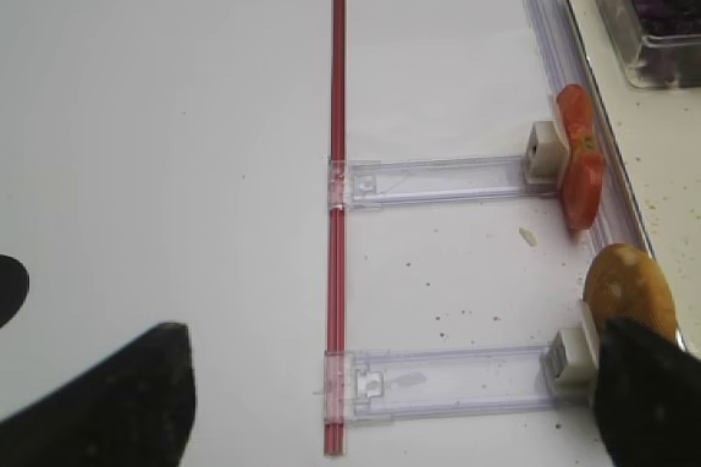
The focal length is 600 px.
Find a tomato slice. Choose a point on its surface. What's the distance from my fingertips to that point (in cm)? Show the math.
Where the fingertips would meet: pixel (397, 361), depth ≈ 12.1 cm
Tomato slice: pixel (581, 185), depth ≈ 34.9 cm
Forward = object depth − fingertip depth = 34.9 − 12.1 = 22.8 cm
Right of the fingertips ≈ 10.9 cm
Down from the fingertips ≈ -5.0 cm
Distance = √(forward² + right² + down²) = √(22.8² + 10.9² + (-5.0)²) = 25.8 cm
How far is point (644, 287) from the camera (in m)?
0.26
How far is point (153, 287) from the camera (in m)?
0.37
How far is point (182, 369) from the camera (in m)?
0.10
